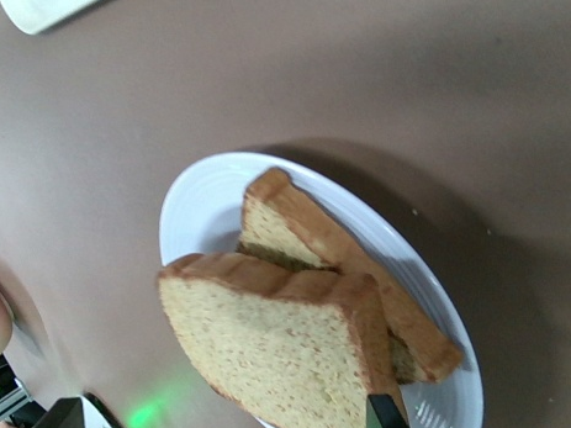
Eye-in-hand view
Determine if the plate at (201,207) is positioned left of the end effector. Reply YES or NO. YES
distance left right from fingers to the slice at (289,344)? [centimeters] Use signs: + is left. -2.5
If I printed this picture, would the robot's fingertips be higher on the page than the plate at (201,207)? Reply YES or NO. NO
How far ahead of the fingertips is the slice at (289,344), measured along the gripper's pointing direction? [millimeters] 52
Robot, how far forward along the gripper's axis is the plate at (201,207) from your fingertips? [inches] 5.0
